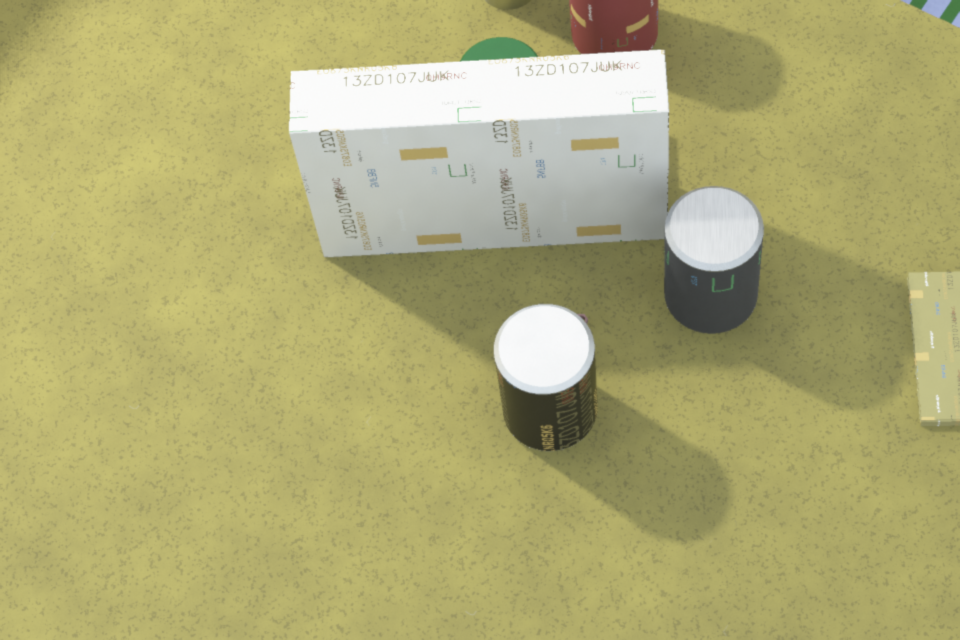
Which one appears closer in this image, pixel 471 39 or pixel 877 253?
pixel 877 253

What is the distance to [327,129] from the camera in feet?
5.089

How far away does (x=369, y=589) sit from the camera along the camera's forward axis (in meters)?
1.580

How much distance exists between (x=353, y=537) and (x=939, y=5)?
4.463 ft

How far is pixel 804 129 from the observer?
68.55 inches

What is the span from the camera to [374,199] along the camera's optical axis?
1638mm

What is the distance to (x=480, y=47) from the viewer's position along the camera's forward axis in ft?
5.466

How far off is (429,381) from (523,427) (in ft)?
0.340

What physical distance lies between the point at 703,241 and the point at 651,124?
97 mm

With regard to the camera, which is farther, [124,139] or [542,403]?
[124,139]

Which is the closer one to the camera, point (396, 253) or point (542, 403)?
point (542, 403)

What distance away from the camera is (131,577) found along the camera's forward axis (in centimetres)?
159.9

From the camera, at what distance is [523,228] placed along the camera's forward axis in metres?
1.682

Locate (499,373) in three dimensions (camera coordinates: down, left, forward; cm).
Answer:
(3.9, -1.4, 154.5)

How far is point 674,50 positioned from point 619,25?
80mm

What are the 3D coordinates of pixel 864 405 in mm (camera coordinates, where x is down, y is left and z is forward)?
(66, -296, 1621)

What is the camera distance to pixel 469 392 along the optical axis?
64.99 inches
